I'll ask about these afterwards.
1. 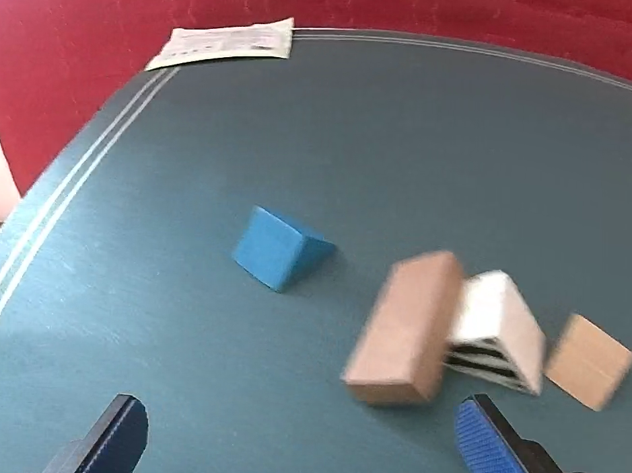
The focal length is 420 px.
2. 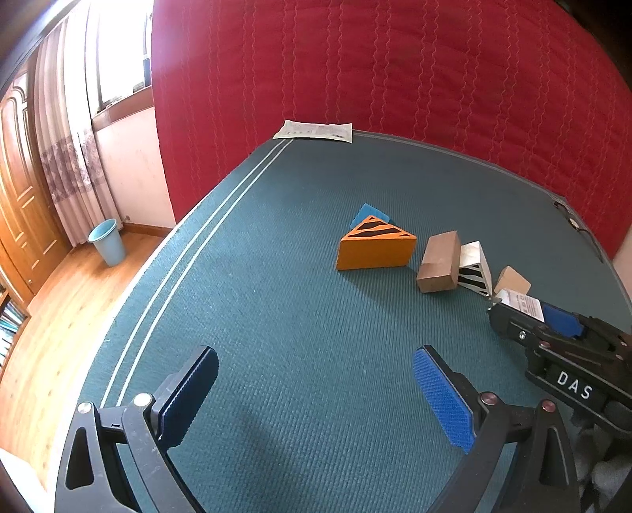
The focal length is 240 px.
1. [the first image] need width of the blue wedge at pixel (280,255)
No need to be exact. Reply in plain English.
Looks like 4 centimeters.
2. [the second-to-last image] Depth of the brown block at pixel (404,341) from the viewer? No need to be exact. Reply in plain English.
Maybe 13 centimeters.
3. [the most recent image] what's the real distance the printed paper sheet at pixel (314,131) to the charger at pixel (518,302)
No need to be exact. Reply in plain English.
About 43 centimeters.
